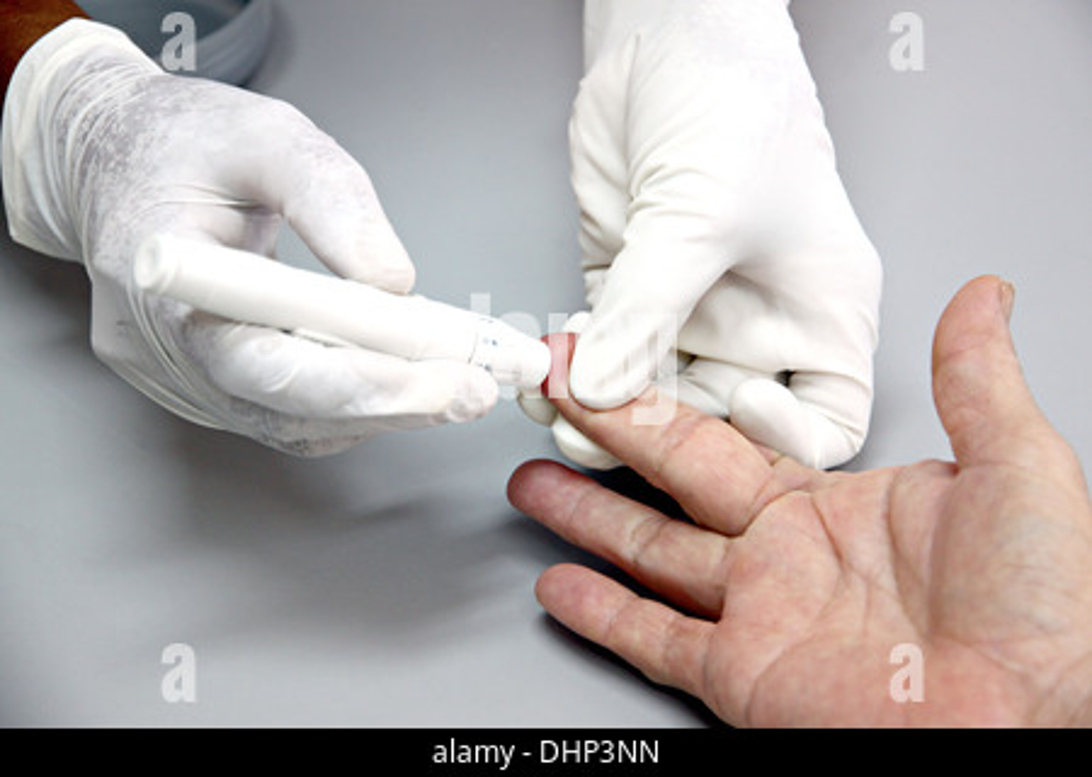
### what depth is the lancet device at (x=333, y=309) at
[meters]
0.397

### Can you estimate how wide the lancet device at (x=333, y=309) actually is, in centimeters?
1.7

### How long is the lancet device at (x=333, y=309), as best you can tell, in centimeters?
11.0

